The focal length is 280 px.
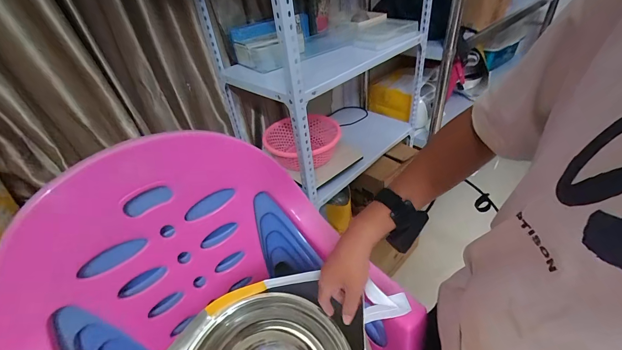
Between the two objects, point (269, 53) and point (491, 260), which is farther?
point (269, 53)

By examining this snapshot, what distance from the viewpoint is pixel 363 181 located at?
119.5 centimetres

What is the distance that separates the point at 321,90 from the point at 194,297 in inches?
24.18

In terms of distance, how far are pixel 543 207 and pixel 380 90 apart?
137.1 cm

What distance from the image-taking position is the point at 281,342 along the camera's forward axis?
521mm

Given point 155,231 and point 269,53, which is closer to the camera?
point 155,231

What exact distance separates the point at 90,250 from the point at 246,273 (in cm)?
31.2

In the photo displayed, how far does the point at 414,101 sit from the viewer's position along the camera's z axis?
4.128 feet

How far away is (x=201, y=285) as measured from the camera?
0.645 meters

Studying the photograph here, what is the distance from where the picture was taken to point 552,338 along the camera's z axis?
20.9 centimetres

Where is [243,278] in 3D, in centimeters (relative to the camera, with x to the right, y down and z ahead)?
(-16.2, 24.9, 68.1)

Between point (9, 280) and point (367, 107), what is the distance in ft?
4.636

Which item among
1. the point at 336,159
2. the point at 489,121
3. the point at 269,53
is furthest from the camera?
the point at 336,159

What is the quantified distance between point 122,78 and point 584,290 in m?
1.071

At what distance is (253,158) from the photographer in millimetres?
631

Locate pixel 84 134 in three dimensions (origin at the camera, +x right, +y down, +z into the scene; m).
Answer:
(-0.622, -0.112, 0.779)

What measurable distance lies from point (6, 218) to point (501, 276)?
1.062 metres

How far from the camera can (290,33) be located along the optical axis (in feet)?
2.134

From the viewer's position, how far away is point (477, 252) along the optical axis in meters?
0.349

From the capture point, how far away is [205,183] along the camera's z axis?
23.49 inches

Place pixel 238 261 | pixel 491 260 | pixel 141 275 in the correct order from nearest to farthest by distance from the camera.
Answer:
1. pixel 491 260
2. pixel 141 275
3. pixel 238 261

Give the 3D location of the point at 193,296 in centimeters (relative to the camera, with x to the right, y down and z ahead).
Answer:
(-26.3, 27.0, 63.1)
